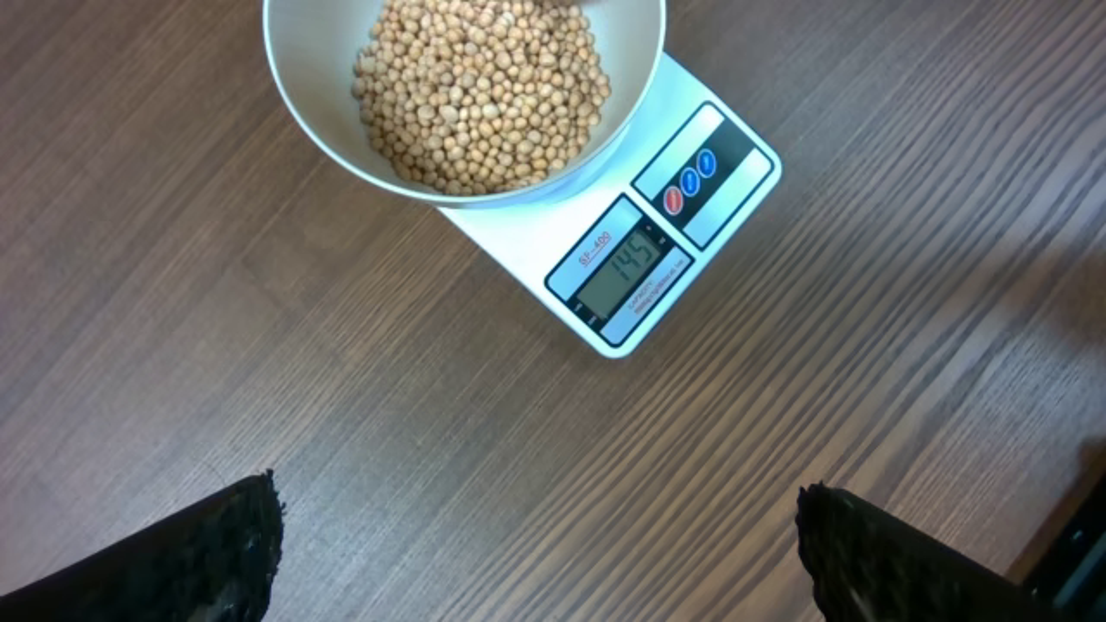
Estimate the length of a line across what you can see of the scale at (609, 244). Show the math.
True span ≈ 15.2 cm
Opposite edges: (527, 289), (707, 88)
Apparent span = √((707 - 527)² + (289 - 88)²) = 270 px
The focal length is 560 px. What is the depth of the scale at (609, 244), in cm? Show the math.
Distance = focal length × true span / apparent span = 560 × 15.2 / 270 = 31.5 cm
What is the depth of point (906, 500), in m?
0.312
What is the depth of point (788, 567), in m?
0.308
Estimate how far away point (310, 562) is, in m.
0.307
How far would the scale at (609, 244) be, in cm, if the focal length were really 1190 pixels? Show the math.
Distance = focal length × true span / apparent span = 1190 × 15.2 / 270 = 67.0 cm
